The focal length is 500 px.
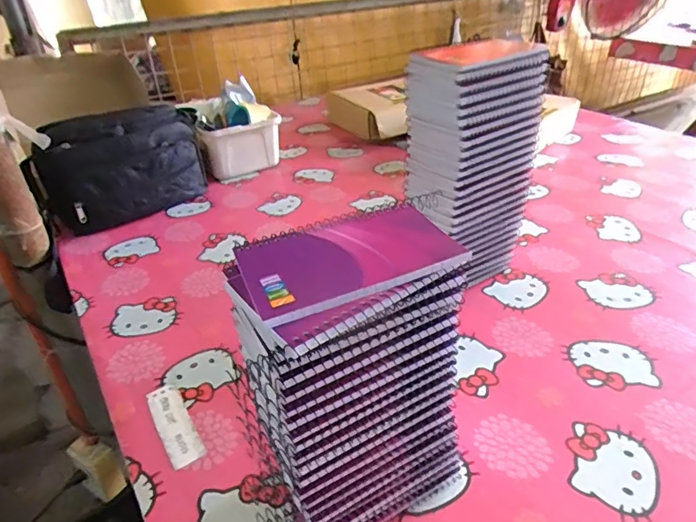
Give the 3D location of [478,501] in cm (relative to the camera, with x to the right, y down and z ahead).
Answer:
(10.9, 20.1, 41.5)

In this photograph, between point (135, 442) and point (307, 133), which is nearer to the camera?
point (135, 442)

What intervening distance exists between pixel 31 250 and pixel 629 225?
0.898 m

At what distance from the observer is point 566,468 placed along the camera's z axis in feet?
1.426

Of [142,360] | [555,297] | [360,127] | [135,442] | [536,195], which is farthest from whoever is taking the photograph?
[360,127]

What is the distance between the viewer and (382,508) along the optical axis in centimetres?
38.9

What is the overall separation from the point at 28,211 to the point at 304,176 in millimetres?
469

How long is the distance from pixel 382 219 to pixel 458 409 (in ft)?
0.813

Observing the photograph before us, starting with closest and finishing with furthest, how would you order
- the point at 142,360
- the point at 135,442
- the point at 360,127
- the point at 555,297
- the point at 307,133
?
1. the point at 135,442
2. the point at 142,360
3. the point at 555,297
4. the point at 360,127
5. the point at 307,133

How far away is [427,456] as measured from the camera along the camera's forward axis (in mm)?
388

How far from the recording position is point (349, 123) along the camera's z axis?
1123 mm

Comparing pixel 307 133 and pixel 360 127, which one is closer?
pixel 360 127

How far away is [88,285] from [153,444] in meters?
0.311

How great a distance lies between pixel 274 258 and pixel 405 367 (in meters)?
0.114

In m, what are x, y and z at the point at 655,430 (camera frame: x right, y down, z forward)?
(0.286, 0.158, 0.461)

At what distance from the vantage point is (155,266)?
72.7 cm

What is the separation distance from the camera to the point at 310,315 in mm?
273

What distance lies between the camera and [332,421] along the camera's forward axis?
31.7 centimetres

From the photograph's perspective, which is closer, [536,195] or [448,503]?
[448,503]

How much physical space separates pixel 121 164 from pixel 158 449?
47.5cm

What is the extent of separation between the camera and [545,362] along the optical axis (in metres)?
0.539

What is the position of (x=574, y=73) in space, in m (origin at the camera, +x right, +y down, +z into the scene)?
(0.934, -0.773, 2.042)

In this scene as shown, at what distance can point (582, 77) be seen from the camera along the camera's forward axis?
2.067 meters
